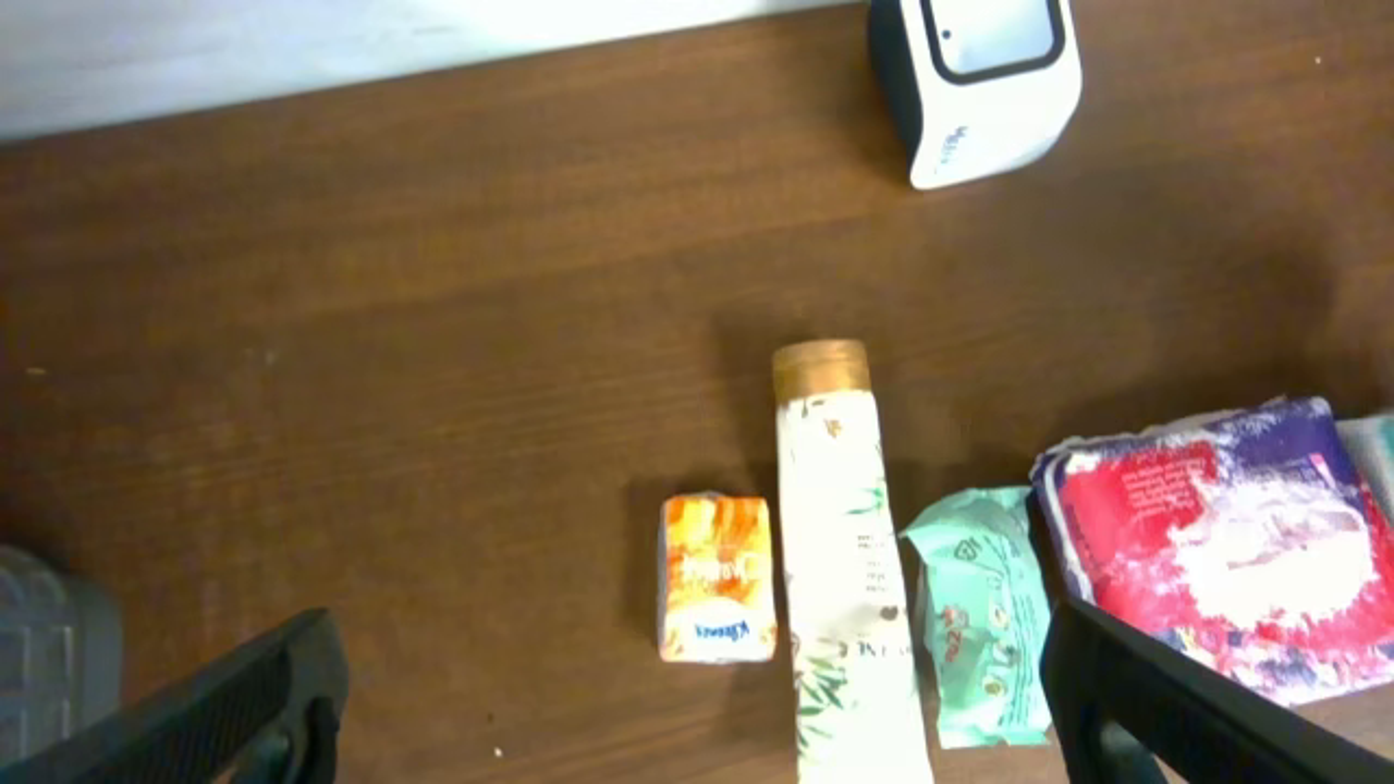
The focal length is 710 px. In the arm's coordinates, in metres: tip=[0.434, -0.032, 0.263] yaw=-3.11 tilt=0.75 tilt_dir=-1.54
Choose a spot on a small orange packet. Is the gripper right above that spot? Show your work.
Small orange packet: at (719, 623)
Spot straight below the gripper: (697, 616)
Error right in the picture ≈ 0.011 m
Error up in the picture ≈ -0.003 m
Picture right, in the arm's axes = (cos(yaw), sin(yaw)) = (cos(-3.11), sin(-3.11)) = (-1.000, -0.032)
Picture up, in the arm's axes = (-sin(yaw), cos(yaw)) = (0.032, -1.000)
Move = error right * picture right + error up * picture up = 0.011 * (-1.000, -0.032) + (-0.003) * (0.032, -1.000) = (-0.011, 0.003) m
Goal = tip + move = (0.434, -0.032) + (-0.011, 0.003) = (0.423, -0.029) m
Length of the move = sqrt((-0.011)^2 + 0.003^2) = 0.011 m
Lined up (within 0.02 m)? 0.011 < 0.02, so yes
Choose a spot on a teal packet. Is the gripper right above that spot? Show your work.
Teal packet: at (981, 602)
Spot straight below the gripper: (697, 616)
Error right in the picture ≈ 0.125 m
Error up in the picture ≈ 0.006 m
Picture right, in the arm's axes = (cos(yaw), sin(yaw)) = (cos(-3.11), sin(-3.11)) = (-1.000, -0.032)
Picture up, in the arm's axes = (-sin(yaw), cos(yaw)) = (0.032, -1.000)
Move = error right * picture right + error up * picture up = 0.125 * (-1.000, -0.032) + 0.006 * (0.032, -1.000) = (-0.125, -0.010) m
Goal = tip + move = (0.434, -0.032) + (-0.125, -0.010) = (0.309, -0.042) m
Length of the move = sqrt((-0.125)^2 + (-0.010)^2) = 0.125 m
Lined up (within 0.02 m)? 0.125 >= 0.02, so no
